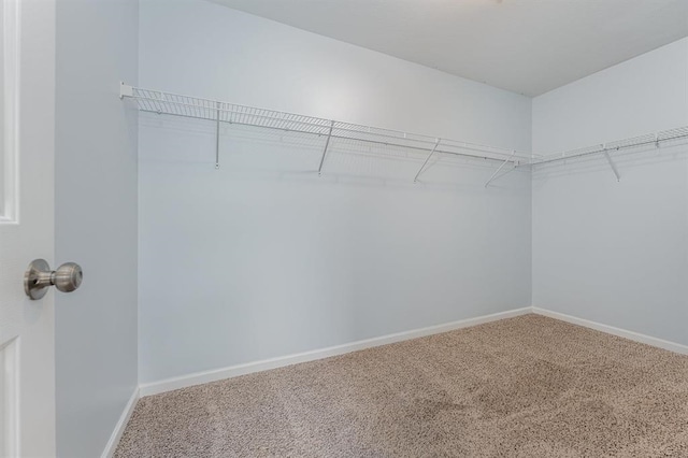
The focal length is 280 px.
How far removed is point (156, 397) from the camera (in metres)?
1.58

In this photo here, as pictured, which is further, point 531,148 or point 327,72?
point 531,148

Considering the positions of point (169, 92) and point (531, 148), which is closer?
point (169, 92)

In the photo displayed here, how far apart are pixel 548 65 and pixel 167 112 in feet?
9.75

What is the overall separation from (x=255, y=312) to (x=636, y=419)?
212 cm

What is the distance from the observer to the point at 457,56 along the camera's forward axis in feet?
7.51

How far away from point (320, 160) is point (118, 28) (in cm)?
121

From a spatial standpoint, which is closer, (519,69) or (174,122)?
(174,122)

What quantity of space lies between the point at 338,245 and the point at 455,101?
1.74 meters

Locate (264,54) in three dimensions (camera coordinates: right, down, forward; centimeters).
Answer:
(-53, -116, 187)

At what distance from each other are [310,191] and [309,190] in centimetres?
1

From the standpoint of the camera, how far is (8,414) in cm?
42

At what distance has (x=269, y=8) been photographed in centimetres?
178

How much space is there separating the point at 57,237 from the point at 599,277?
141 inches

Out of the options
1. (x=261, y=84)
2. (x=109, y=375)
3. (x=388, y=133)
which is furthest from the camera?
(x=388, y=133)

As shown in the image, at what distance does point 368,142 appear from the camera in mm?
2203

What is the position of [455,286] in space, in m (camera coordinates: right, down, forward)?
(1.01, 0.52, 2.56)

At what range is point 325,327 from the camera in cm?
206

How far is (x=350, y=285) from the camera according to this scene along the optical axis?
83.9 inches

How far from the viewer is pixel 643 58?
2262 millimetres

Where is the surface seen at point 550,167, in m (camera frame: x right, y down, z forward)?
(2.10, -0.63, 2.85)

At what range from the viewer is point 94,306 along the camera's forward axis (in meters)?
1.06

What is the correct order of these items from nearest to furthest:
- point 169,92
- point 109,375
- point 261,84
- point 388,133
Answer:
point 109,375, point 169,92, point 261,84, point 388,133
